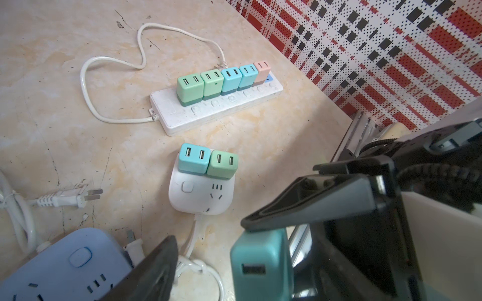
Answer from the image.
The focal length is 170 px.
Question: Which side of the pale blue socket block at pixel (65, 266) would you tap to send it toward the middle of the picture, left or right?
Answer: left

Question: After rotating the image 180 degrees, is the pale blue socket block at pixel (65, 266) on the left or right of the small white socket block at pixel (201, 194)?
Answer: right

